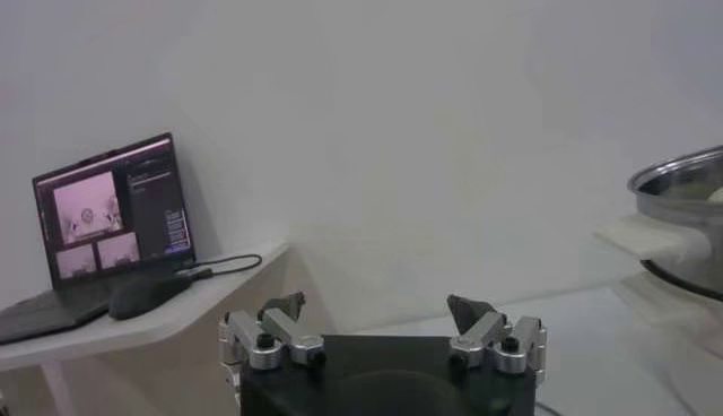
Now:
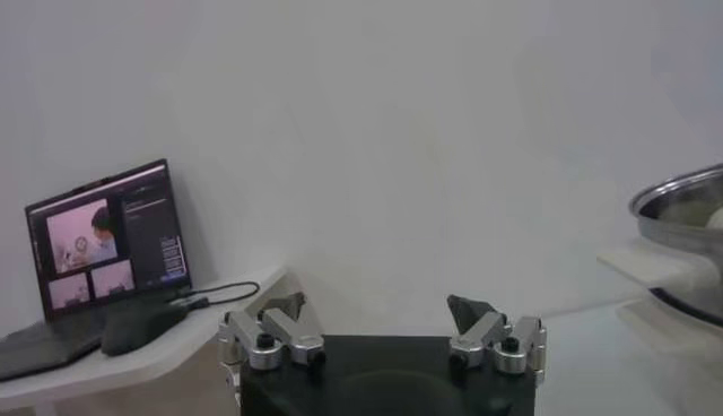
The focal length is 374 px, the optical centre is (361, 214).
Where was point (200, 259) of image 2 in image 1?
[204, 233]
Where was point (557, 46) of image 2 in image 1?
[565, 25]
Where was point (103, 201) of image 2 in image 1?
[109, 174]
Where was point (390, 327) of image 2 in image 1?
[389, 303]
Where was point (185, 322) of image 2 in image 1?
[190, 291]
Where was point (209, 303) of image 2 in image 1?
[213, 273]
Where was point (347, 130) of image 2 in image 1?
[351, 107]
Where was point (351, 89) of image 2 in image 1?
[357, 66]
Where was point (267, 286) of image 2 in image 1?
[269, 259]
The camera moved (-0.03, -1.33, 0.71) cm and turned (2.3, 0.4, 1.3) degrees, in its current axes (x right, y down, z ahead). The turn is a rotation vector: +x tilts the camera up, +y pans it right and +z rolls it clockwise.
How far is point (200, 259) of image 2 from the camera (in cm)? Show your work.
In image 1: (204, 233)
Lens distortion: small
Without the rotation = (204, 233) rotated by (-2.3, -0.4, -1.3) degrees = (201, 252)
Disparity in y = 252 - 259 = -7 px, too small to triangulate
Depth ≈ 74.3 cm
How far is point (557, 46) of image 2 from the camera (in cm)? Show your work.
In image 1: (565, 25)
Lens distortion: small
Without the rotation = (565, 25) rotated by (-2.3, -0.4, -1.3) degrees = (554, 40)
Disparity in y = 40 - 46 = -6 px, too small to triangulate
Depth ≈ 59.1 cm
